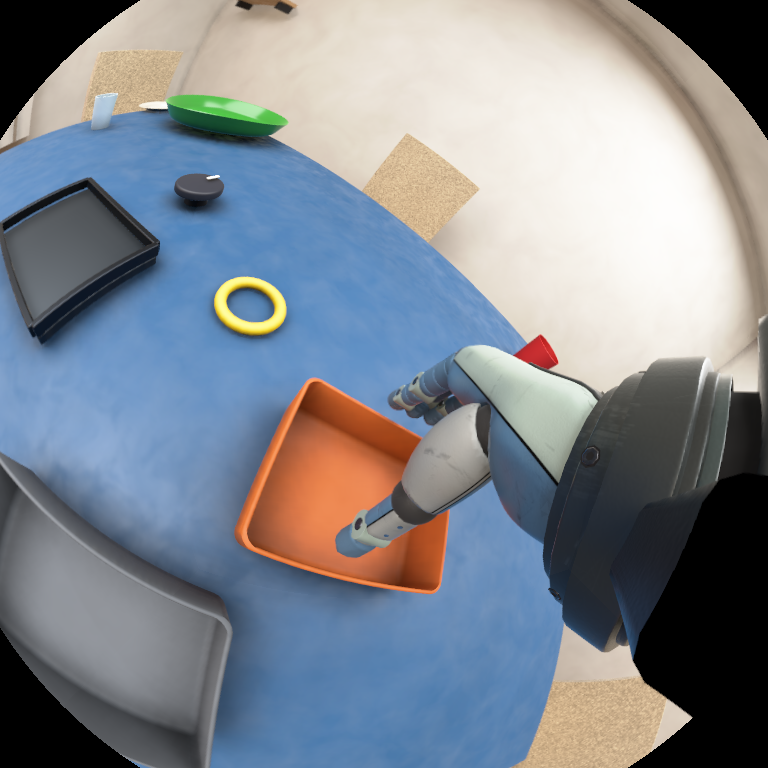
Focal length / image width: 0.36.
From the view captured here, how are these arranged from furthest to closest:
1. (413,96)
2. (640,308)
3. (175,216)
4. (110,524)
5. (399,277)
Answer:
(640,308) → (413,96) → (399,277) → (175,216) → (110,524)

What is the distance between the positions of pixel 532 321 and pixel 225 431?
6.241 ft

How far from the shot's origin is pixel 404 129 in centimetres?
109.1

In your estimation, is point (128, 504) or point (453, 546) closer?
point (128, 504)

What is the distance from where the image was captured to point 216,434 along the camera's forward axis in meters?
0.170

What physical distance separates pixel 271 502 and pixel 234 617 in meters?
0.089

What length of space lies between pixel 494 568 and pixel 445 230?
1682mm

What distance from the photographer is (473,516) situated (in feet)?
0.904

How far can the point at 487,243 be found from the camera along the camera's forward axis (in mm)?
1424

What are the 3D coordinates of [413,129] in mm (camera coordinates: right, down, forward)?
(168, -1450, 1079)

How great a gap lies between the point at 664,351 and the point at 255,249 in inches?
99.25

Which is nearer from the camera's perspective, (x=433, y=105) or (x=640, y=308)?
(x=433, y=105)

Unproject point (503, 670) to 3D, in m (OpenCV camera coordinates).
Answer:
(0.144, 0.344, 0.175)

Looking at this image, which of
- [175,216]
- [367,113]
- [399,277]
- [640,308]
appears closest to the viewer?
[175,216]

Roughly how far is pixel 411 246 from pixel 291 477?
1.813ft

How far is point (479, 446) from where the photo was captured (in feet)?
0.234

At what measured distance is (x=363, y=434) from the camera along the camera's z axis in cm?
22.6

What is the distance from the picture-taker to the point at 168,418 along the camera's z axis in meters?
0.151

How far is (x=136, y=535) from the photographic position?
3.99 inches

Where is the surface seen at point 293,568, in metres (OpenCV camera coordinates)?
(-0.063, 0.128, 0.153)

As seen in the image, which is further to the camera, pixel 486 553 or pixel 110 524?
pixel 486 553

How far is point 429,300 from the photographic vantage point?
1.532 feet

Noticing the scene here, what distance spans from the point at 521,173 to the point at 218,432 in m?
1.745
